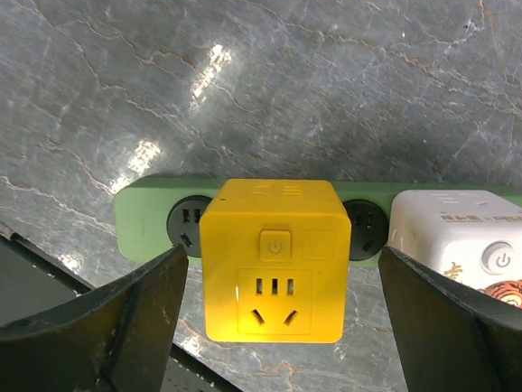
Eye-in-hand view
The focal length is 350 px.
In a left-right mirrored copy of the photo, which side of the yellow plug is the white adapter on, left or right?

left

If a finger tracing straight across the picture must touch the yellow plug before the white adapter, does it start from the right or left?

left

